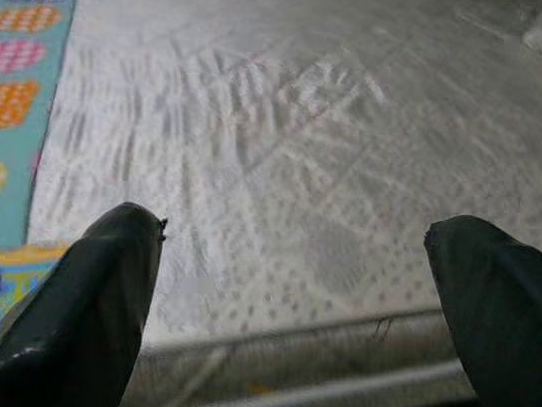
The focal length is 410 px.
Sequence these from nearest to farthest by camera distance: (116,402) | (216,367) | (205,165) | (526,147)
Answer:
1. (116,402)
2. (216,367)
3. (205,165)
4. (526,147)

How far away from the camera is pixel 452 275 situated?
92 millimetres

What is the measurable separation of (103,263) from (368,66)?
0.766m

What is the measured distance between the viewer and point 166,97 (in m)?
0.634

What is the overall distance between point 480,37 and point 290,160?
65.7 centimetres

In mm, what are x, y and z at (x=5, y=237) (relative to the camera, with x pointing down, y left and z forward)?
(35, 273, 413)

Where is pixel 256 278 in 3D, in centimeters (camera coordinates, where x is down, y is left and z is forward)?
(7.4, 1.4, 39.9)

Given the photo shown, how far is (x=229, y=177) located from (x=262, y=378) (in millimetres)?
242

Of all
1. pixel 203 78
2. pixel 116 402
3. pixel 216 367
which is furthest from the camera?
pixel 203 78

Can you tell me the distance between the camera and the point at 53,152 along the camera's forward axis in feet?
1.713

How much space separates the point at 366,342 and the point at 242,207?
0.196 metres

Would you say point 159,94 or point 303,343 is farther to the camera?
point 159,94

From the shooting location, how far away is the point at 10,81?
645 millimetres

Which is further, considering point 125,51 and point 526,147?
point 125,51

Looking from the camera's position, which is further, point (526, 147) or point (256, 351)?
point (526, 147)

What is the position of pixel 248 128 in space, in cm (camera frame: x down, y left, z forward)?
(-10.7, 3.2, 58.5)

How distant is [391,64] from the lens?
772mm

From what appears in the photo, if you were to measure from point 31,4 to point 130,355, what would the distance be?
1034mm

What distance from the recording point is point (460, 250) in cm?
8.8

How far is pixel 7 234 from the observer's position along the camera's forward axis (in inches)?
16.36

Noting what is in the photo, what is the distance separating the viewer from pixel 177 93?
64.3 cm

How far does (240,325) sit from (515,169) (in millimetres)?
437

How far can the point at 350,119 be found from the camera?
0.620 metres
